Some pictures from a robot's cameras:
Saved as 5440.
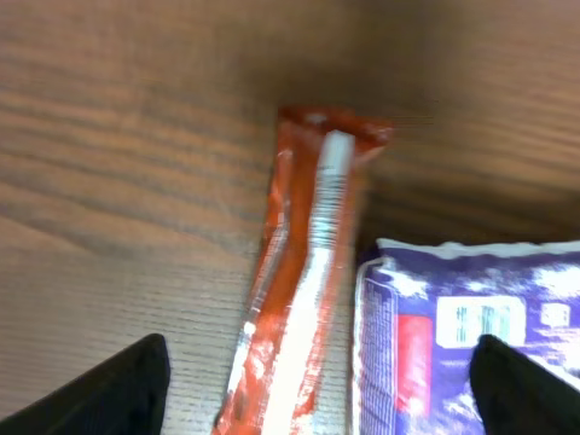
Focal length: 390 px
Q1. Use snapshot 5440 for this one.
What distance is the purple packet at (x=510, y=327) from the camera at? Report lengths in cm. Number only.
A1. 14.5

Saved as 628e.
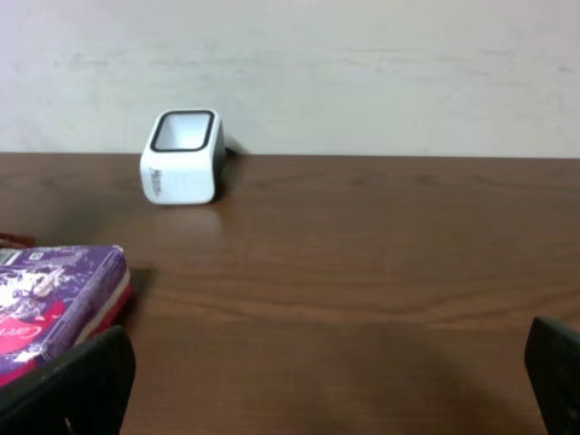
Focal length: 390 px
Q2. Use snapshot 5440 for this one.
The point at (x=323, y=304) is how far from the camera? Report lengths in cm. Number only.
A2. 17.1

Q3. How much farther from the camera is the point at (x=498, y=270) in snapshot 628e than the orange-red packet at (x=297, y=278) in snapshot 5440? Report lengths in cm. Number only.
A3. 18.7

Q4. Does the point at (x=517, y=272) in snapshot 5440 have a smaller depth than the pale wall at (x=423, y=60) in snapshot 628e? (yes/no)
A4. yes

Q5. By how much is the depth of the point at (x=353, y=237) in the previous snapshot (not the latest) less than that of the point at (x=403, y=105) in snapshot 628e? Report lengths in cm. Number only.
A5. 35.9

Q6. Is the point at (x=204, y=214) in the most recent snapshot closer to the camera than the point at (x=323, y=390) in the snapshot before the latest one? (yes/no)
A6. no

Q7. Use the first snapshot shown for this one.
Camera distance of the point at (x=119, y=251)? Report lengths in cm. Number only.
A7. 19.9

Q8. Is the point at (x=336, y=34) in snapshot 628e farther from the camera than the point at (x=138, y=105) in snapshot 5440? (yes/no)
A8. yes

